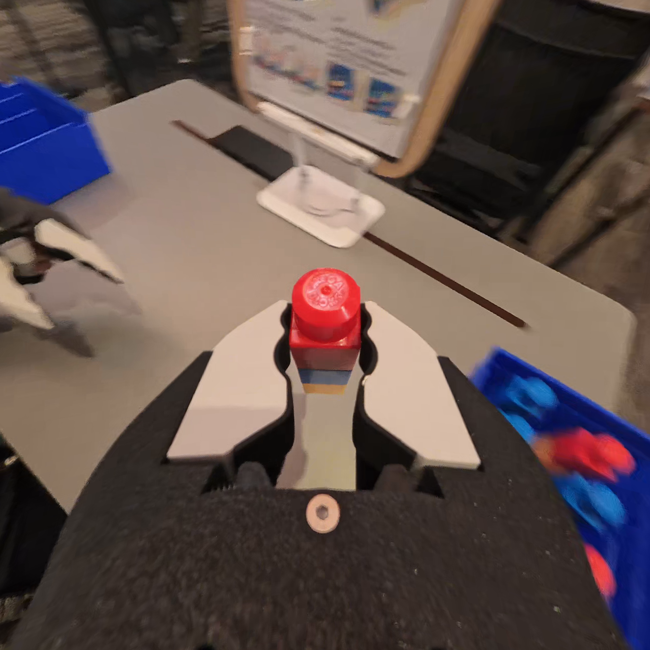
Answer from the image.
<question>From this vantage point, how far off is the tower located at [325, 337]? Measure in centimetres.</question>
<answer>11</answer>
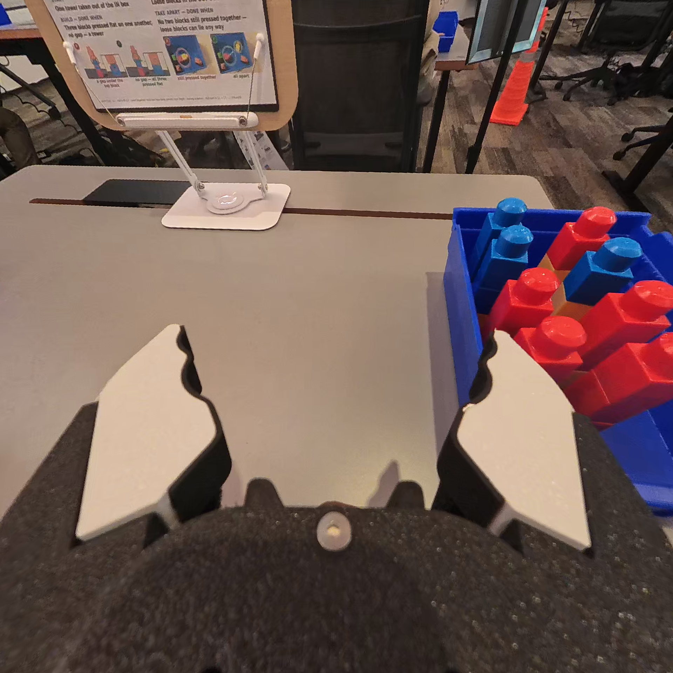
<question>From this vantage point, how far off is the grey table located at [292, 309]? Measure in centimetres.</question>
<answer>39</answer>
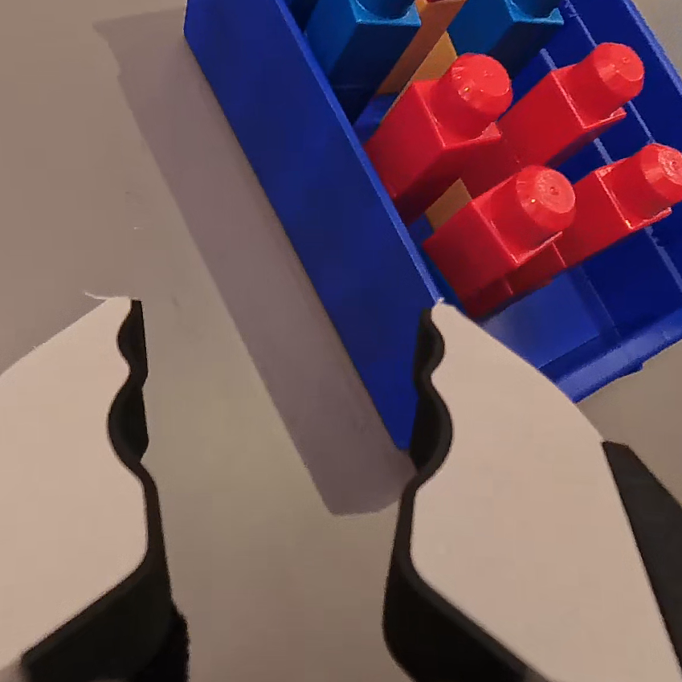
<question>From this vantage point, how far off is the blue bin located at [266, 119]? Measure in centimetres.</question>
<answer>32</answer>
